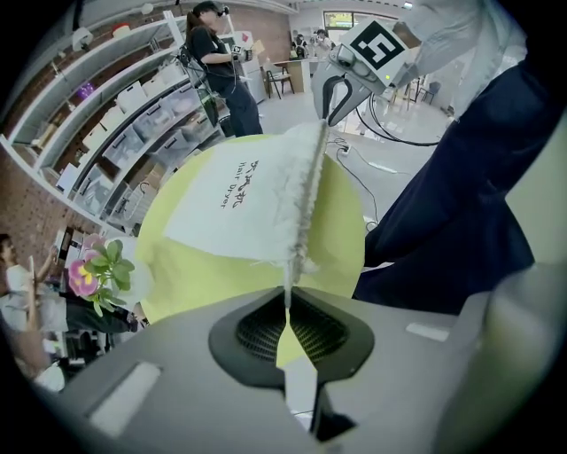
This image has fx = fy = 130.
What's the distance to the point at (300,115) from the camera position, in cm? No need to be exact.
169 cm
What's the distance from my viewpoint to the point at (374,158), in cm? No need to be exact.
113 cm
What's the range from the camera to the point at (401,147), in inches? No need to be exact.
46 in
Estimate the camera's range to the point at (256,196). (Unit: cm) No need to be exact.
20 cm
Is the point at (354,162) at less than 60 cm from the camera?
no
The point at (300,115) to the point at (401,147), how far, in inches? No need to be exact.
57 in
